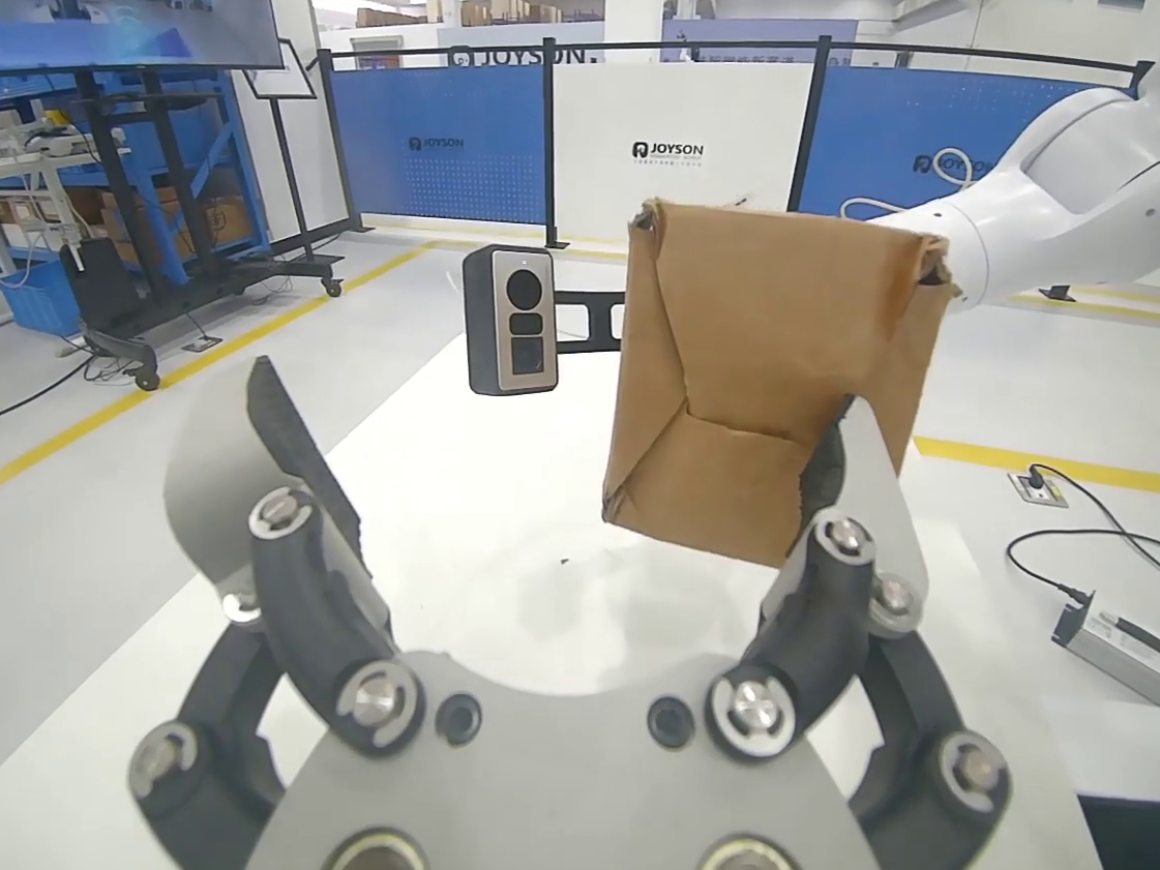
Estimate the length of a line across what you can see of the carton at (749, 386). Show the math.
True span ≈ 7.3 cm
Edge pixels: (619, 373), (918, 404)
Span in the image = sqrt((918 - 619)^2 + (404 - 373)^2) = 301 px
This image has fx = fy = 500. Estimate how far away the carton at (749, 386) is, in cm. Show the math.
Distance = focal length * true span / span in the image = 500 * 7.3 / 301 = 12.1 cm
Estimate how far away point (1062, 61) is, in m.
2.064
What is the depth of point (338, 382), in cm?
176.8
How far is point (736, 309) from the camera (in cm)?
12.0
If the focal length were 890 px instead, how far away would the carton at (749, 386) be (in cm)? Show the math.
Distance = focal length * true span / span in the image = 890 * 7.3 / 301 = 21.6 cm
